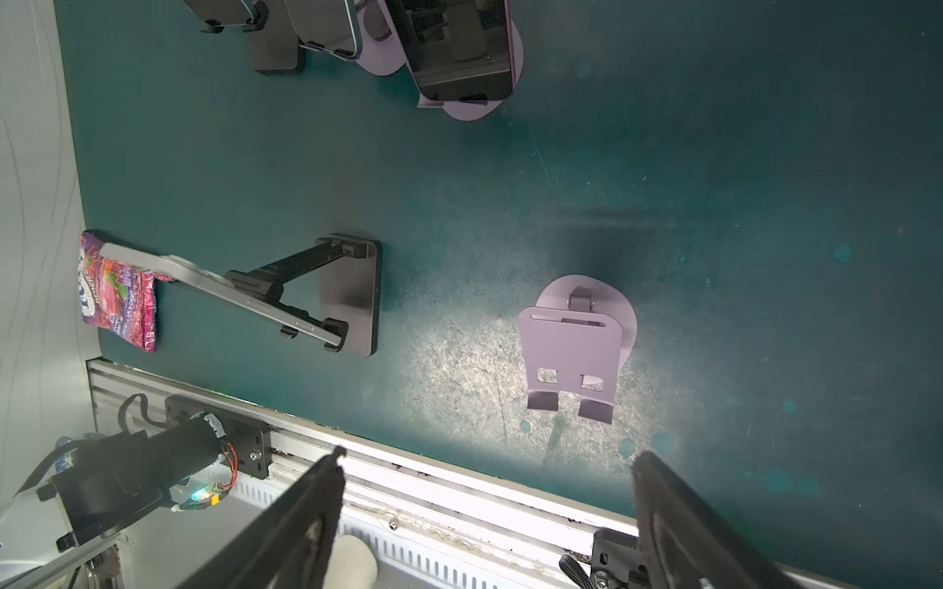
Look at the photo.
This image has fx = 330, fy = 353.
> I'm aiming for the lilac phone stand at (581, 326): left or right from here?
Right
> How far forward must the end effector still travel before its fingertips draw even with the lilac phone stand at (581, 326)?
Approximately 0.092 m
